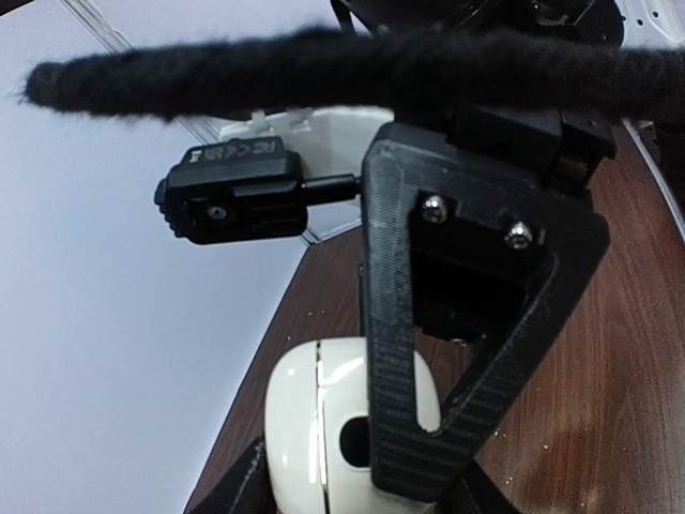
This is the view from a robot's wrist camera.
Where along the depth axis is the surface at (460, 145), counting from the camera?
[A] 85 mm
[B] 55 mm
[A]
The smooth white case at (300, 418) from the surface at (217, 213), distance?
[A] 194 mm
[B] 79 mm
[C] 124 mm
[B]
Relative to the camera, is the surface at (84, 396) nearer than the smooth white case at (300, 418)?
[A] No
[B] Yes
[A]
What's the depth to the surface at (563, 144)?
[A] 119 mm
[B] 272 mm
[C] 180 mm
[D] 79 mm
[D]
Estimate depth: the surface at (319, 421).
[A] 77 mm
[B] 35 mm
[A]
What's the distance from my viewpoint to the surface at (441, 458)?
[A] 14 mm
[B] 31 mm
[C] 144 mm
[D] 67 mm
[D]
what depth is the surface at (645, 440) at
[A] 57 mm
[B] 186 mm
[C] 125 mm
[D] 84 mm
[B]
